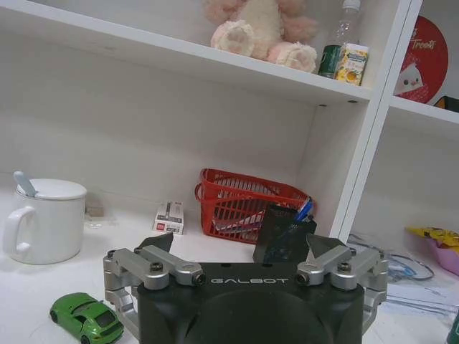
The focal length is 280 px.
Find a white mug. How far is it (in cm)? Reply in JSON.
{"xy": [44, 229], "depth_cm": 35.8}
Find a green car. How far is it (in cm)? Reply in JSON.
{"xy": [84, 317], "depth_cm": 26.8}
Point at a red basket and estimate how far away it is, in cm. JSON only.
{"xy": [234, 200], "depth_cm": 54.2}
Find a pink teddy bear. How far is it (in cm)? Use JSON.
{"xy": [265, 30], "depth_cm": 54.3}
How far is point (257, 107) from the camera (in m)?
0.70
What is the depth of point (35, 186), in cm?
37.2
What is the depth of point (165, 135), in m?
0.70
